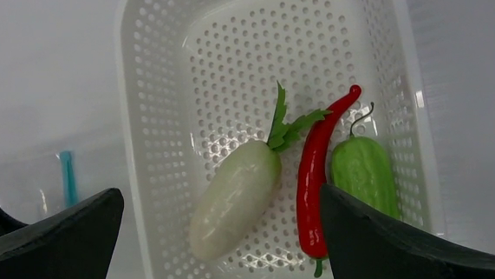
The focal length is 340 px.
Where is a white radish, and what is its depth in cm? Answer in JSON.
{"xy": [236, 199], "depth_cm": 30.6}
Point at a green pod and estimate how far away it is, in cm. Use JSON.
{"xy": [361, 165], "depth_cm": 27.5}
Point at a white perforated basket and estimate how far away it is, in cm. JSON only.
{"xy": [223, 19], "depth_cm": 36.2}
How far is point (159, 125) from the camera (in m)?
0.341
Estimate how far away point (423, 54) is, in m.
0.300
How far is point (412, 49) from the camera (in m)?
0.228
